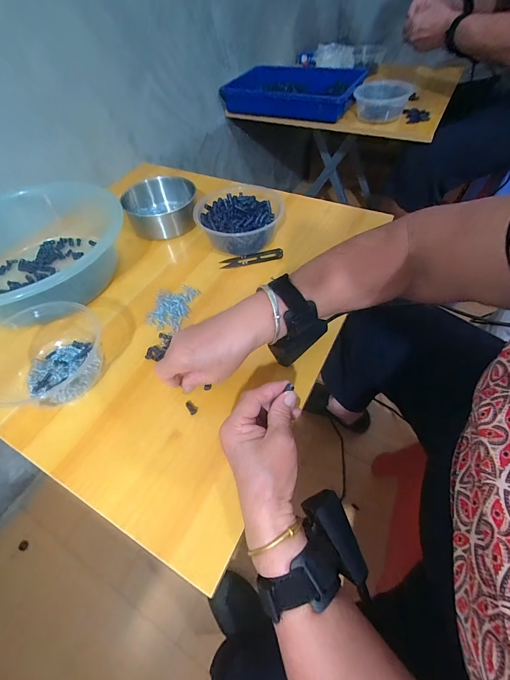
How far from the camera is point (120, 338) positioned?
397mm

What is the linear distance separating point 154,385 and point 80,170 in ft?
1.60

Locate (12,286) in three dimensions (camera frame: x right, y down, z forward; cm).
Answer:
(-36.9, -8.1, 46.2)

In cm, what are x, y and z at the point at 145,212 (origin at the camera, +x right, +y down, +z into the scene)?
(-19.6, -23.0, 54.4)

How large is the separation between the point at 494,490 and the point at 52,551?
86.6 cm

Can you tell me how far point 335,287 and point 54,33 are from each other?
0.59 meters

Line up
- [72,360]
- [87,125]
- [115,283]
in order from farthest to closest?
1. [87,125]
2. [115,283]
3. [72,360]

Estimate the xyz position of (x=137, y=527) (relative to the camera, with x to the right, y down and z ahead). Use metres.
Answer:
(-0.105, 0.167, 0.271)

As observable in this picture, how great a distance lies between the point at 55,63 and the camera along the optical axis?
1.581 feet

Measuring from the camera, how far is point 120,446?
315 millimetres

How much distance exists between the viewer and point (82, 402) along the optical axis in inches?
13.73

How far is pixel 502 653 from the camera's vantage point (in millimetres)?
161

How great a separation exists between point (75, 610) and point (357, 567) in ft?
2.27

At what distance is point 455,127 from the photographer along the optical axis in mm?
669

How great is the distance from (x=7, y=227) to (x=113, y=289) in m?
0.23

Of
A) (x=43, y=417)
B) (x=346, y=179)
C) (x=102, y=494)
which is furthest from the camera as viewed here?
(x=346, y=179)

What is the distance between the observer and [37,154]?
0.51m

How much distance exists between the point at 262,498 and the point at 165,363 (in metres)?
0.16

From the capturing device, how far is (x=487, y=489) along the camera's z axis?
0.665ft

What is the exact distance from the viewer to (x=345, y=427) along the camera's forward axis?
760mm

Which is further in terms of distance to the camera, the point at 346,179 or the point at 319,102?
the point at 346,179

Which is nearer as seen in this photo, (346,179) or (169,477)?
(169,477)

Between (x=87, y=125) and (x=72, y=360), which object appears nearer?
(x=72, y=360)
